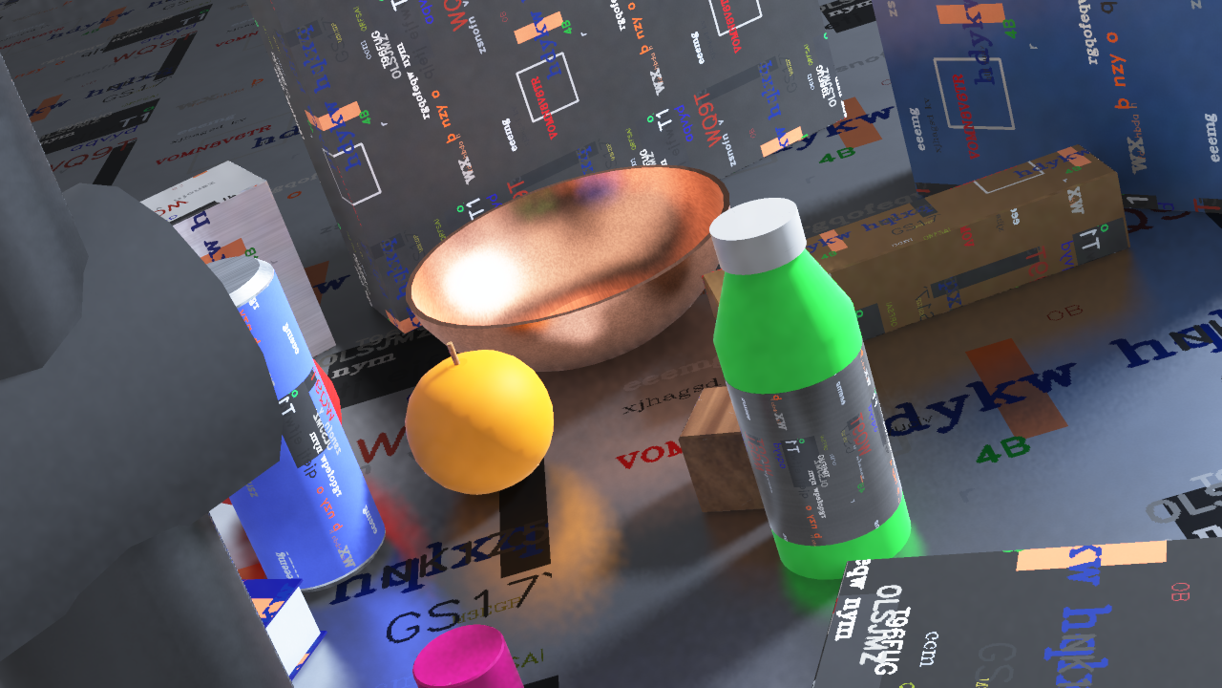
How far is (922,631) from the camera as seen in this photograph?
0.45 metres

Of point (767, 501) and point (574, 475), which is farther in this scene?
point (574, 475)

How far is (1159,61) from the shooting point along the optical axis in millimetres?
729

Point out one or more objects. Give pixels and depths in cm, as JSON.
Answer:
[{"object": "bottle", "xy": [804, 396], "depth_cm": 56.5}]

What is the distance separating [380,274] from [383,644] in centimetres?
28.0

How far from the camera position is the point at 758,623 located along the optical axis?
1.939 feet

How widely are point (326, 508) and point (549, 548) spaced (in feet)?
0.30

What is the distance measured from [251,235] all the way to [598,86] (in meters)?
0.20

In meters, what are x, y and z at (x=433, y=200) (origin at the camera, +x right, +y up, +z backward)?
(-0.092, 0.075, -0.882)

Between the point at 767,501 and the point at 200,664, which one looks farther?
the point at 767,501

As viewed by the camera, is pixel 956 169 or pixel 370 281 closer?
pixel 956 169

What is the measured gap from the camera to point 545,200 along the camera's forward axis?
0.89 meters

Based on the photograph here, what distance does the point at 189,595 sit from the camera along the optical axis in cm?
44.3

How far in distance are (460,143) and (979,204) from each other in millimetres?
280

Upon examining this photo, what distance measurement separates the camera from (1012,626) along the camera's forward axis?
43.7cm

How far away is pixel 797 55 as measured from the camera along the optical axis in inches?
37.56

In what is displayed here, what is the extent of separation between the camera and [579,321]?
744 millimetres

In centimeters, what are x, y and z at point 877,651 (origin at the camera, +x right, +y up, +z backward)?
(7.0, -8.1, -44.5)
